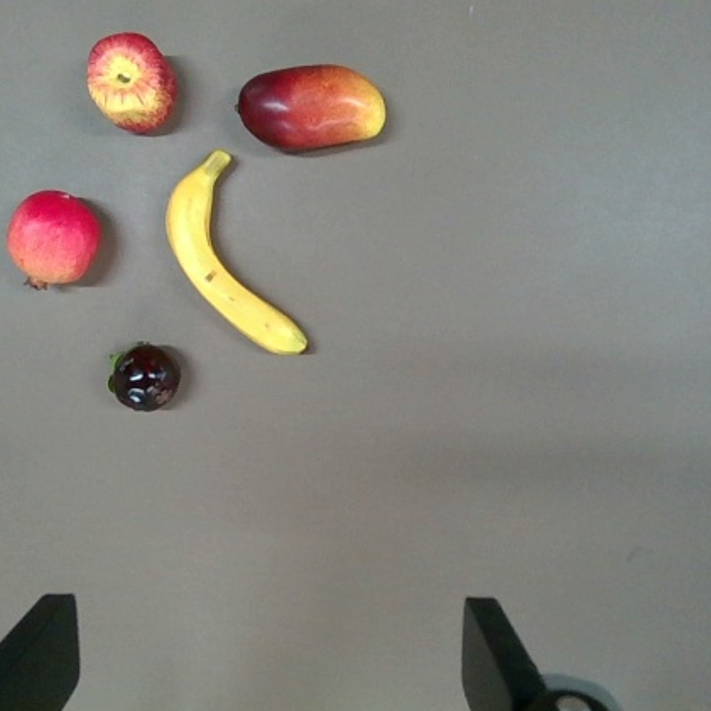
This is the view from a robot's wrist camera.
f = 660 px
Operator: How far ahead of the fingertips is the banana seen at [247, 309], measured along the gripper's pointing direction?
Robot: In the pointing direction, the distance still to close between the jaws and the banana seen at [247, 309] is 0.424 m.
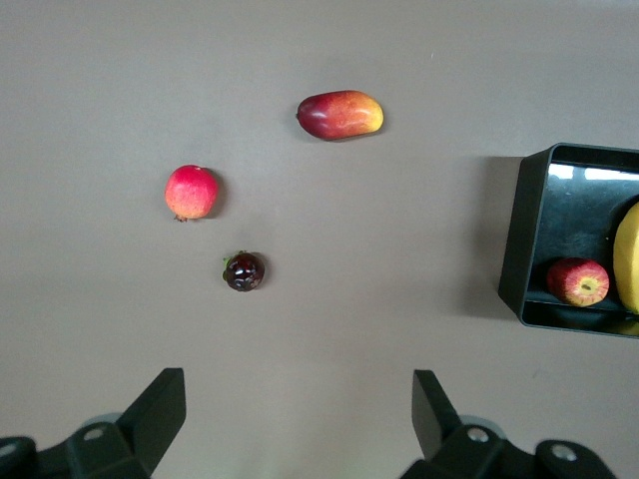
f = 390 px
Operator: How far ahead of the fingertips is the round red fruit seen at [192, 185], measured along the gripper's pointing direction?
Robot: In the pointing direction, the distance still to close between the jaws and the round red fruit seen at [192, 185] is 0.398 m.
